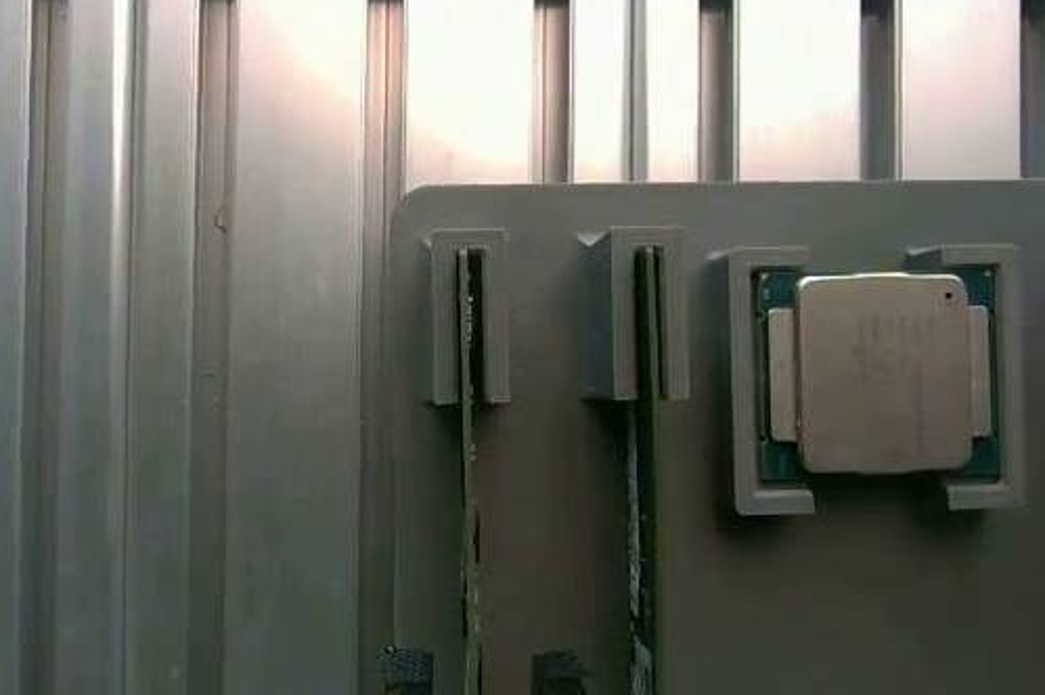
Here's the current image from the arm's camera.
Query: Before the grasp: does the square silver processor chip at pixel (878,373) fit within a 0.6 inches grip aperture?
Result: no
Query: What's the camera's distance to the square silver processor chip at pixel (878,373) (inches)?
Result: about 6.9 inches
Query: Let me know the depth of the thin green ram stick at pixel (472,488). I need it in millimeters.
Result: about 174 millimeters
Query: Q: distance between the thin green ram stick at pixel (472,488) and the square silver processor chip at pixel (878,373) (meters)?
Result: about 0.090 meters
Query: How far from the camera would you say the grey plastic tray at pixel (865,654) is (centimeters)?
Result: about 18.8 centimeters
